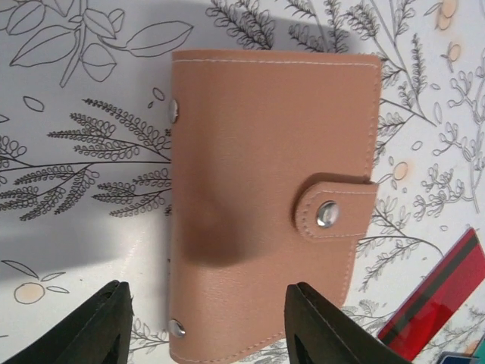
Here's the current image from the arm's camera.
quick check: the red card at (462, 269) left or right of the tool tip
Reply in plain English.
It's right for the red card at (462, 269).
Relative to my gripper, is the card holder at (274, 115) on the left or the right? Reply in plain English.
Right, no doubt.
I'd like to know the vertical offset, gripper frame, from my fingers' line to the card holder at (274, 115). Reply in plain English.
Around 0.048 m up, I think.
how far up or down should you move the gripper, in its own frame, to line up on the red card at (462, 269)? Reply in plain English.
It's 0.063 m down in the gripper's frame.
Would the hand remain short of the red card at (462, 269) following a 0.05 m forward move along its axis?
yep
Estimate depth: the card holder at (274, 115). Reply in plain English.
Close to 0.098 m.
